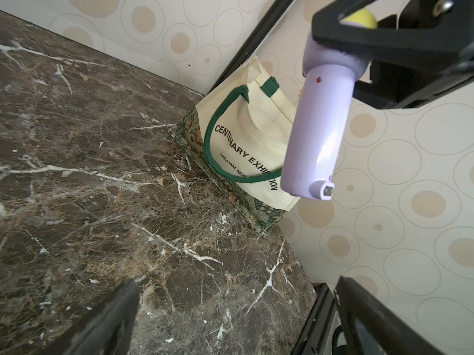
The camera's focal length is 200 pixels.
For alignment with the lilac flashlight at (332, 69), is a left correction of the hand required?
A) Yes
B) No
B
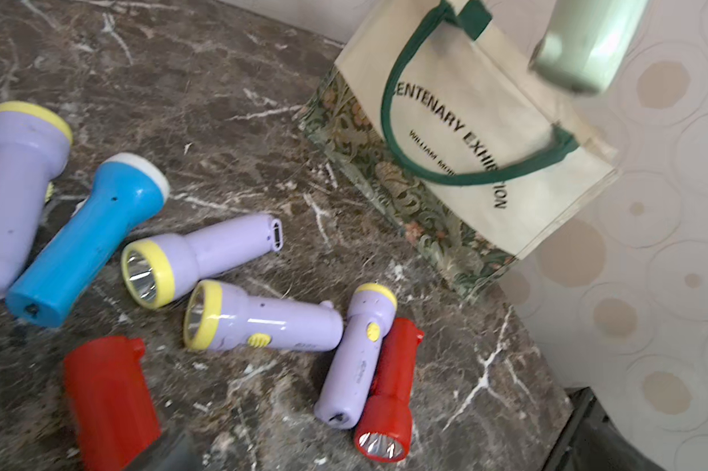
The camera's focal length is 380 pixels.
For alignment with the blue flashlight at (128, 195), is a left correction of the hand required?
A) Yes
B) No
A
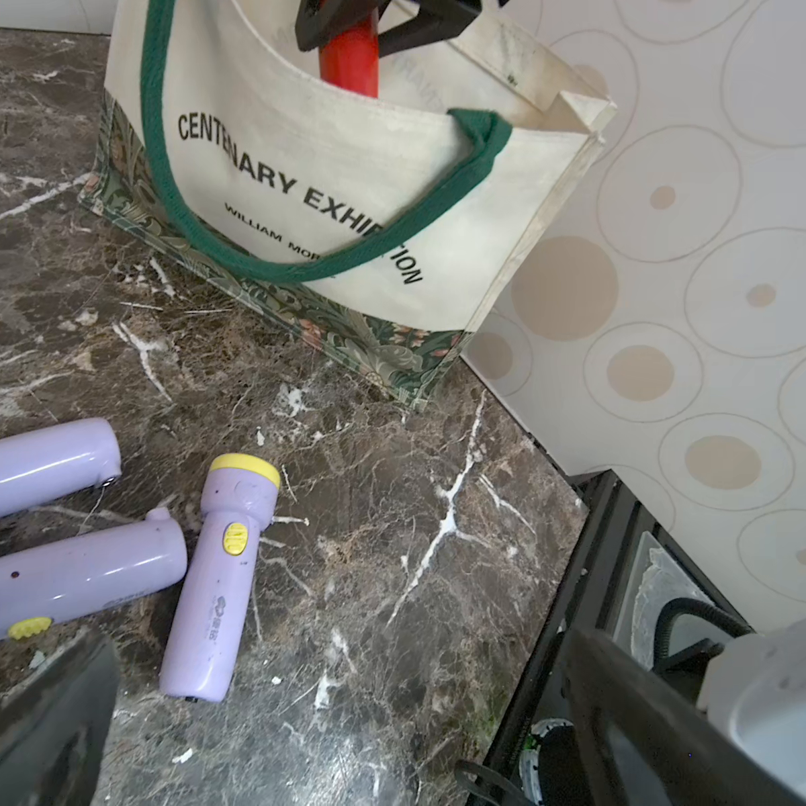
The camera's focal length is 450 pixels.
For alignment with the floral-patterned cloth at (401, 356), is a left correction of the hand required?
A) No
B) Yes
A
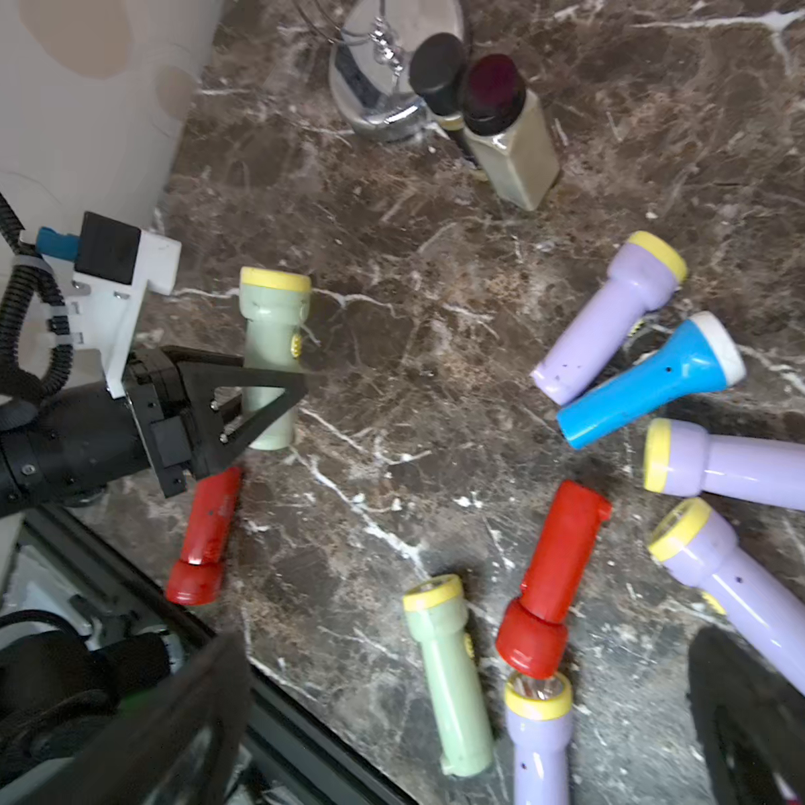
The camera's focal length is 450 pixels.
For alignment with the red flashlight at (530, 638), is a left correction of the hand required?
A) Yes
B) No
B
